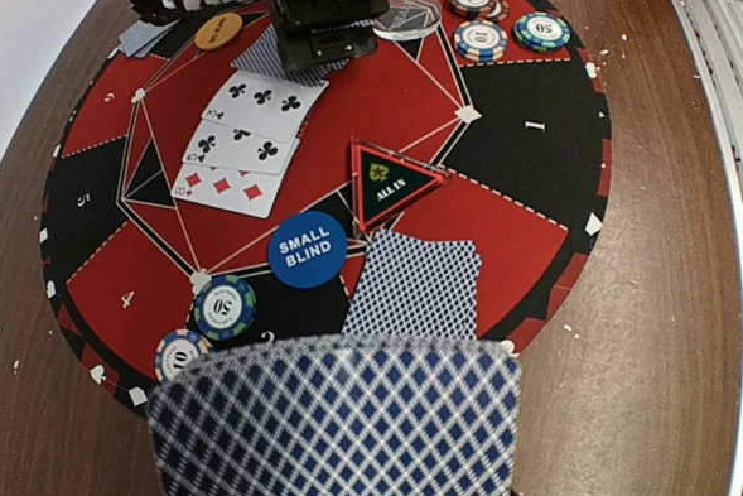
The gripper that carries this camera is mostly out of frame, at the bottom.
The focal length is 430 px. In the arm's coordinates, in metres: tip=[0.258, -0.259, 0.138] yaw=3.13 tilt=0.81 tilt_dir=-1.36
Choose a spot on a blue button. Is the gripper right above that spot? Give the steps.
Blue button: at (309, 244)
Where the gripper would land: (355, 483)
Error right in the picture ≈ -0.053 m
Error up in the picture ≈ 0.115 m
Picture right, in the arm's axes = (cos(yaw), sin(yaw)) = (cos(3.13), sin(3.13)) = (-1.000, 0.012)
Picture up, in the arm's axes = (-sin(yaw), cos(yaw)) = (-0.012, -1.000)
Move = error right * picture right + error up * picture up = -0.053 * (-1.000, 0.012) + 0.115 * (-0.012, -1.000) = (0.052, -0.116) m
Target = tip + move = (0.258, -0.259) + (0.052, -0.116) = (0.310, -0.375) m
Length of the move = sqrt(0.052^2 + (-0.116)^2) = 0.127 m
Lined up (within 0.02 m)? 0.127 >= 0.02, so no
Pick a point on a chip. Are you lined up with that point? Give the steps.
Chip: at (226, 301)
Where the gripper would land: (355, 483)
Error right in the picture ≈ -0.104 m
Error up in the picture ≈ 0.082 m
Picture right, in the arm's axes = (cos(yaw), sin(yaw)) = (cos(3.13), sin(3.13)) = (-1.000, 0.012)
Picture up, in the arm's axes = (-sin(yaw), cos(yaw)) = (-0.012, -1.000)
Move = error right * picture right + error up * picture up = -0.104 * (-1.000, 0.012) + 0.082 * (-0.012, -1.000) = (0.103, -0.083) m
Target = tip + move = (0.258, -0.259) + (0.103, -0.083) = (0.361, -0.342) m
Length of the move = sqrt(0.103^2 + (-0.083)^2) = 0.132 m
Lined up (within 0.02 m)? 0.132 >= 0.02, so no
